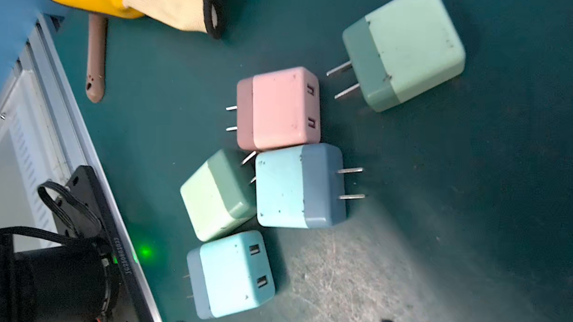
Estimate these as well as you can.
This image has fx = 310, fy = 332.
Which way does the pink plug at (279, 108) slide in the picture if it's pulled toward the green plug at (405, 47), right or left? Answer: right
Which way, right or left in the image, would the pink plug at (279, 108) be shoved if the green plug at (405, 47) were pushed straight into it? Answer: left
